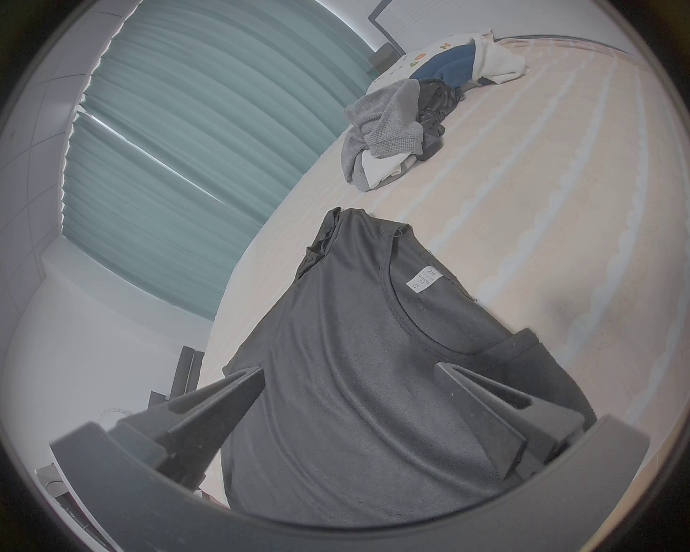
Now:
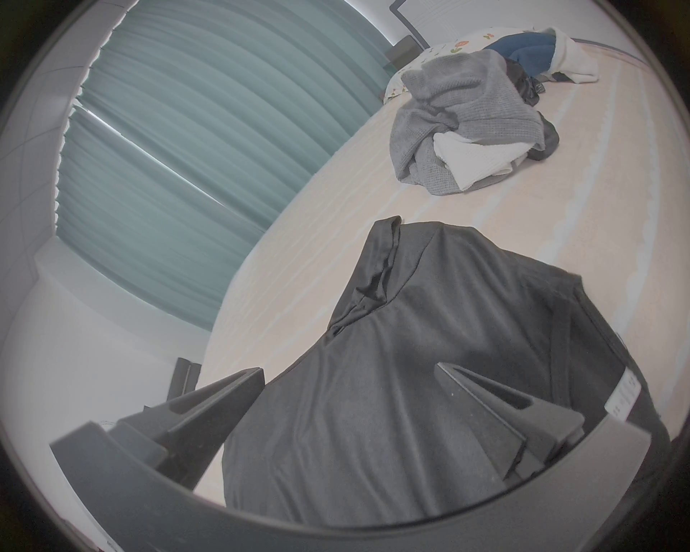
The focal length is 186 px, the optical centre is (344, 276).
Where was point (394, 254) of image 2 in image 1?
[333, 229]
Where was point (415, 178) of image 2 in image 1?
[354, 181]
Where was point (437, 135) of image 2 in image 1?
[363, 152]
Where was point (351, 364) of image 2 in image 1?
[304, 290]
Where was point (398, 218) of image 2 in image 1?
[339, 208]
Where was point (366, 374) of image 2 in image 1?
[309, 292]
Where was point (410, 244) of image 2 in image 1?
[339, 222]
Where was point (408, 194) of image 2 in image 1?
[350, 192]
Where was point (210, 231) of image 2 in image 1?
[212, 227]
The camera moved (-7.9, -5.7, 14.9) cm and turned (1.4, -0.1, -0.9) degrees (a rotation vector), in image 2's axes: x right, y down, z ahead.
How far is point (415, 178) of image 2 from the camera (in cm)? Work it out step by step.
Match in image 1: (354, 181)
Lens distortion: too large to triangulate
Depth ≈ 24.3 cm
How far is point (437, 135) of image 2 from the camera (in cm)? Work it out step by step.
Match in image 1: (363, 152)
Lens distortion: too large to triangulate
Depth ≈ 19.1 cm
